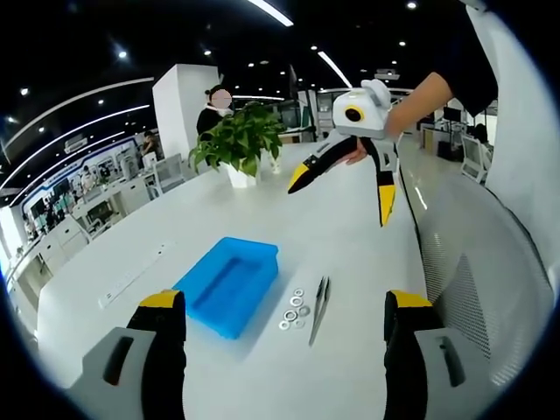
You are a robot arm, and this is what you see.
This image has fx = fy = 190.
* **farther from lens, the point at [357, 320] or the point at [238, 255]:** point at [238, 255]
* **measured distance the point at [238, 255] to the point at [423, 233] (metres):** 0.40
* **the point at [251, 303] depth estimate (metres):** 0.24
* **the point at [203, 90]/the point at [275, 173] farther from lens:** point at [203, 90]
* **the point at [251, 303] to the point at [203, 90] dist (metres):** 3.77
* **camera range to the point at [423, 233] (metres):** 0.32
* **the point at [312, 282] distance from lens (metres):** 0.28
